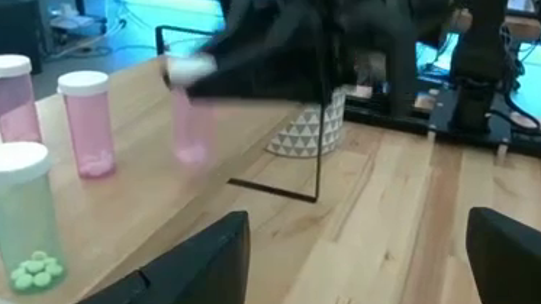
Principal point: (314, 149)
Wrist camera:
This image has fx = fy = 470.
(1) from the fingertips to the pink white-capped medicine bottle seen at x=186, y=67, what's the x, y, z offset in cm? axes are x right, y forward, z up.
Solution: [-8.2, 15.2, 6.5]
